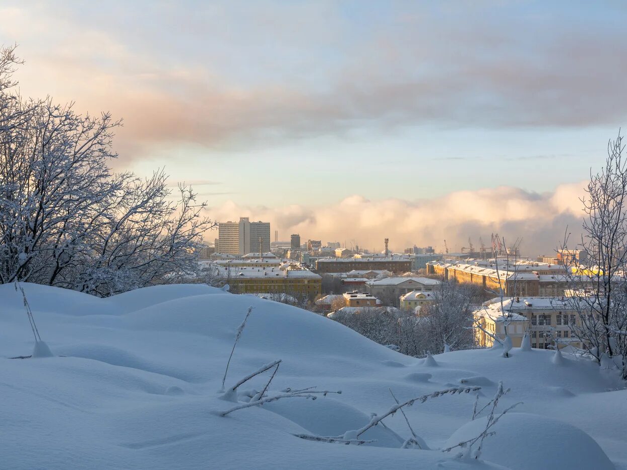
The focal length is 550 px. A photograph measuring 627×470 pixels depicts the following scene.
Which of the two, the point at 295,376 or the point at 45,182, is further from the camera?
the point at 45,182

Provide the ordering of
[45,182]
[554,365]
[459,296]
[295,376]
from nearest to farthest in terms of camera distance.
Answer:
[295,376] < [554,365] < [45,182] < [459,296]

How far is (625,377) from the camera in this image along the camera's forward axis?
322 inches

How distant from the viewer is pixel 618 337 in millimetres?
8551

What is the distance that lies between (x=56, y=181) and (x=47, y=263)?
1.99 metres

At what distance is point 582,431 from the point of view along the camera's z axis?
4.07m

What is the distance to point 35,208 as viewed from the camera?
11.7 m

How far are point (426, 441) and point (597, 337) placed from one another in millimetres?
5542

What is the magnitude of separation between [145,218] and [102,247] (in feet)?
4.23

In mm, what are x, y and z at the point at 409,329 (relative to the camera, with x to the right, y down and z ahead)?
(5885, 5842, 34170)

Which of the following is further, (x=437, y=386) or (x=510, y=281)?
(x=510, y=281)

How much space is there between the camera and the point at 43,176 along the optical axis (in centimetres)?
1250

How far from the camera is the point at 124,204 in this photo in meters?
14.0

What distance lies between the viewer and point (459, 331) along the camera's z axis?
34946 millimetres

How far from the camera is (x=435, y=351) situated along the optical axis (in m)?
33.7

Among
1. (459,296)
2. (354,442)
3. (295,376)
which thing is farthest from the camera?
(459,296)

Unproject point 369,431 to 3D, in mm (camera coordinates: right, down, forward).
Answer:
(360, 1276, 3585)

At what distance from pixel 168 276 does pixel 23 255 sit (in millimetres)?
4900

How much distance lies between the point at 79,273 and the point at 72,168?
2577mm

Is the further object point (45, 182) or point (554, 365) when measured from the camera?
point (45, 182)

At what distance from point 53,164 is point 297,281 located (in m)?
59.6

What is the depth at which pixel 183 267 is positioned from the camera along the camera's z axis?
14.5 meters

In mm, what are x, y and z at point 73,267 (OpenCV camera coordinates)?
(-6203, 834, 14168)
